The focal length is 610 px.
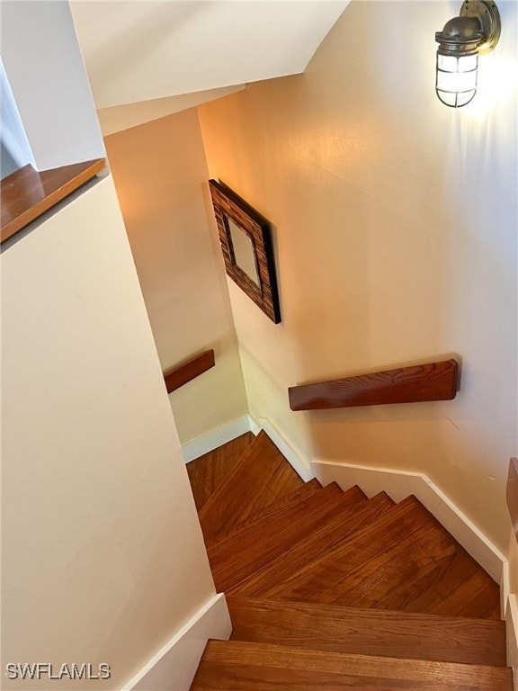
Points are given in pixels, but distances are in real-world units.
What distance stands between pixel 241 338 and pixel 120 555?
2.55 meters

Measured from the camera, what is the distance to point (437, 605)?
204cm

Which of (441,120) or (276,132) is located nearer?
(441,120)

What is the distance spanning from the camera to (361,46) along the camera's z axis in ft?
5.53

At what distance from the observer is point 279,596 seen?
2150mm

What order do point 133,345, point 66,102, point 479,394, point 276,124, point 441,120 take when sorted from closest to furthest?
point 66,102
point 133,345
point 441,120
point 479,394
point 276,124

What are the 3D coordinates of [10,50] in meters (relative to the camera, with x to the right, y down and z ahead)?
(-0.39, -0.46, 0.96)

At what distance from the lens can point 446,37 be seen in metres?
1.26

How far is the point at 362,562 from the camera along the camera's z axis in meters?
2.24

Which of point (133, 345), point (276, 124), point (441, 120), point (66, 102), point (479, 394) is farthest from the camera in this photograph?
point (276, 124)

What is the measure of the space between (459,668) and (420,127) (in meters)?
1.40

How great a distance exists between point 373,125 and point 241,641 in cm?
157

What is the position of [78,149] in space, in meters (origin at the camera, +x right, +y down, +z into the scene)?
(-0.31, -0.34, 1.07)

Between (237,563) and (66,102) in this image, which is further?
(237,563)

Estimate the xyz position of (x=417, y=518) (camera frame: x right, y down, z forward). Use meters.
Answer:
(0.61, 0.66, 2.35)

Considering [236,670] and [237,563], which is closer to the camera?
[236,670]

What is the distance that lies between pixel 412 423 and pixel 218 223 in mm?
1601

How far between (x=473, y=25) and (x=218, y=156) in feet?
6.28

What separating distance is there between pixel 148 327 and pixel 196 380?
2.56 m

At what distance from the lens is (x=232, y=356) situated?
12.9 feet

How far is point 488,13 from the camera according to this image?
4.06ft

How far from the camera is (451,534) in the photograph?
2.24 metres

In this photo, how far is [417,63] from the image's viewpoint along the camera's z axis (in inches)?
59.4
